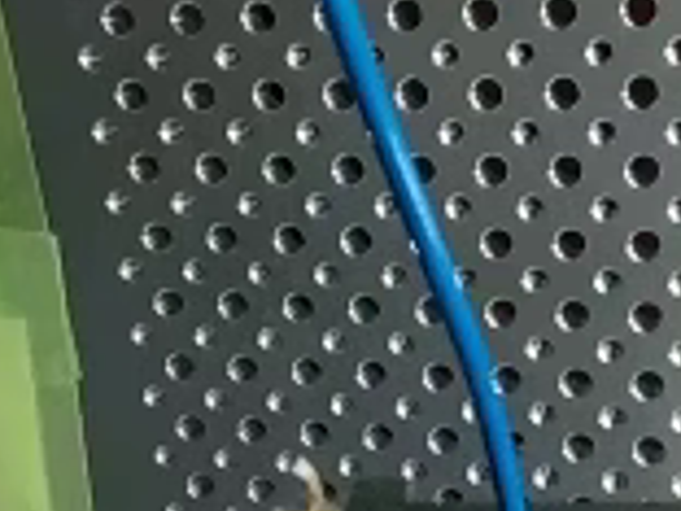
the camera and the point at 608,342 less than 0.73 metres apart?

Yes

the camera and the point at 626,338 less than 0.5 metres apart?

Yes

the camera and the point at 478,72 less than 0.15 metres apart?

No

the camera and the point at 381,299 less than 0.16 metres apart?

No

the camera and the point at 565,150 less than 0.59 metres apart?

Yes

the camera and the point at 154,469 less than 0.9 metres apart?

Yes

